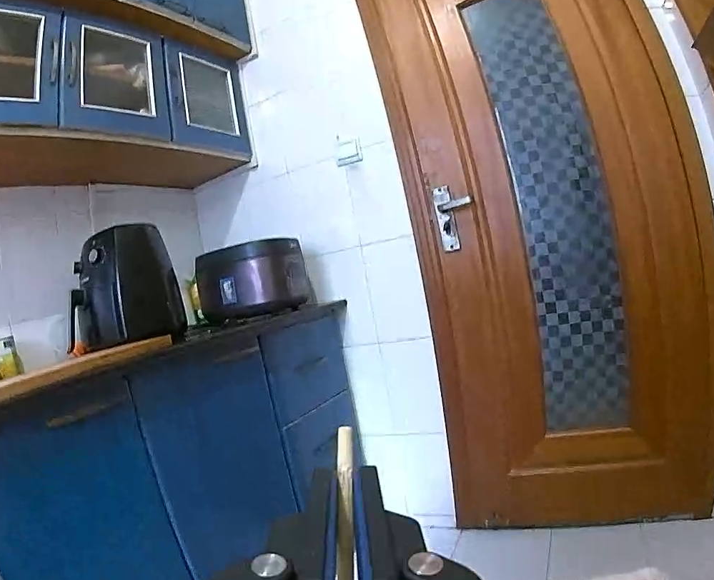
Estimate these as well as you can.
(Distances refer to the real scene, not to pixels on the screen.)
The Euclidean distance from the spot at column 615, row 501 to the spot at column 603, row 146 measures 999 mm.
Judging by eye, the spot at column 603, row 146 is 998 mm from the camera.
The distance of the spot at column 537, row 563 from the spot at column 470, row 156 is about 1142 mm.
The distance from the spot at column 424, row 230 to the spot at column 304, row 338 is 447 mm.
